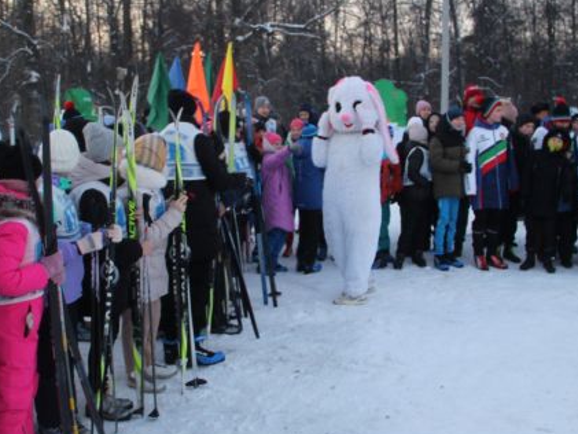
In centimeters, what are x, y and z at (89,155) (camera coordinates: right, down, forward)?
(-137, -42, 480)

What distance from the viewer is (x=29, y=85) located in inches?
667

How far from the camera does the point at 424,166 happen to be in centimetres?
832

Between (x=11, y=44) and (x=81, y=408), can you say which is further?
(x=11, y=44)

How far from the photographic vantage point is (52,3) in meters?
25.9

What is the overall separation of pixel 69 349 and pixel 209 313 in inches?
71.5

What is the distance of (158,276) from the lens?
15.2 ft

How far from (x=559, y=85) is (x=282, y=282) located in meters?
34.4

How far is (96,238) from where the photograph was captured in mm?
3825

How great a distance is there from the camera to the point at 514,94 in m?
38.9

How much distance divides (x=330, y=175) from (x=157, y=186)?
2851mm

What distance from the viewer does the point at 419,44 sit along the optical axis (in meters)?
38.1

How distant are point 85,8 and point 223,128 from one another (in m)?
24.2

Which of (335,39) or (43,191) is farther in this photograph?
(335,39)

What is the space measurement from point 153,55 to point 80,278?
24.2 metres

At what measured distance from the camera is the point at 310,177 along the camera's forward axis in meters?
8.21

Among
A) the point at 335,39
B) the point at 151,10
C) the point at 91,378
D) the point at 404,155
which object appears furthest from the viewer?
the point at 335,39

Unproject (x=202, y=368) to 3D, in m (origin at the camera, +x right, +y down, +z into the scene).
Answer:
(-0.65, 1.14, 5.25)

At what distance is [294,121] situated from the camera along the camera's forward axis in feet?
27.4

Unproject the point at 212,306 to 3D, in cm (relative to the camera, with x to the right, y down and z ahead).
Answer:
(-63, 73, 569)

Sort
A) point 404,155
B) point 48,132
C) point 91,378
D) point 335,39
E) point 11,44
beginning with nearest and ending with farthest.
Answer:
point 48,132, point 91,378, point 404,155, point 11,44, point 335,39

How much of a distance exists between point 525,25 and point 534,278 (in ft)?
112

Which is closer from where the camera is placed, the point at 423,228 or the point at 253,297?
the point at 253,297
